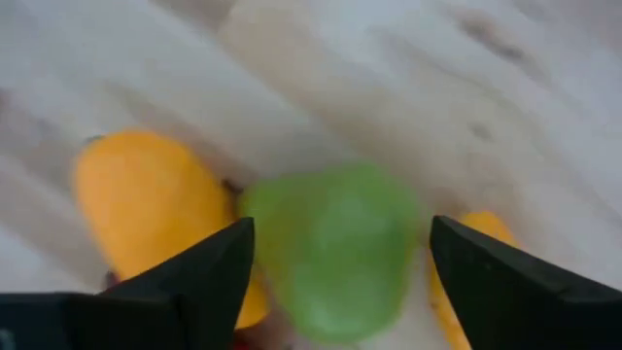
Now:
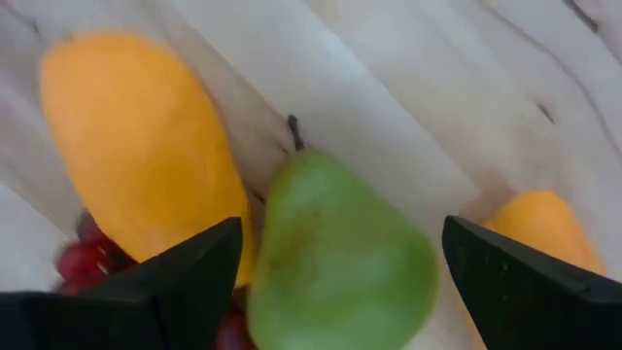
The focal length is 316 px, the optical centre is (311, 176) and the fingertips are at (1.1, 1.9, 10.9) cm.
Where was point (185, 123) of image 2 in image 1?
[190, 201]
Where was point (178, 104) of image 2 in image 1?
[183, 183]
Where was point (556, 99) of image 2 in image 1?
[491, 122]
